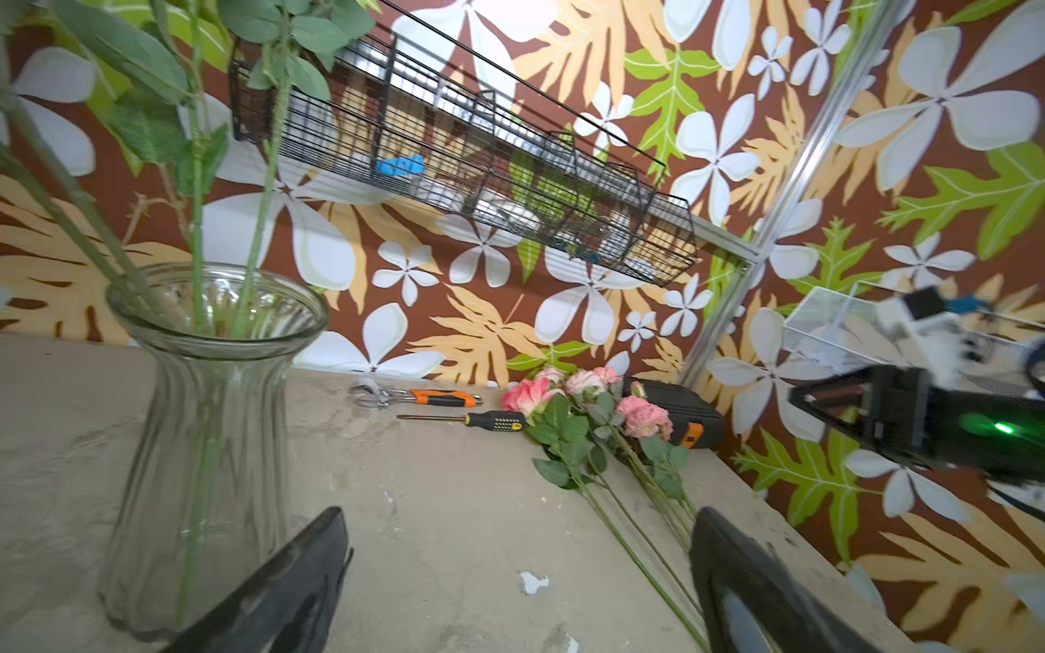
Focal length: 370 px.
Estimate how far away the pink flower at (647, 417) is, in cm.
57.9
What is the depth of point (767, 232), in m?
0.80
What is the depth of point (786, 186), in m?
0.78
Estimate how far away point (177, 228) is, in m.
0.44
